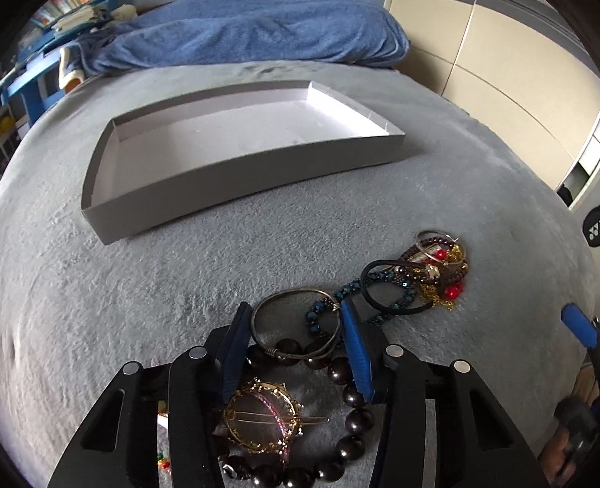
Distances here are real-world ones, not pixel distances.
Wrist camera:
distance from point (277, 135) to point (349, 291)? 18.2 cm
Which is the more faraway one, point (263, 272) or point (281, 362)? point (263, 272)
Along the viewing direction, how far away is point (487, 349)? 11.7 cm
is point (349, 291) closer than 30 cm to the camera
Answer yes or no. yes
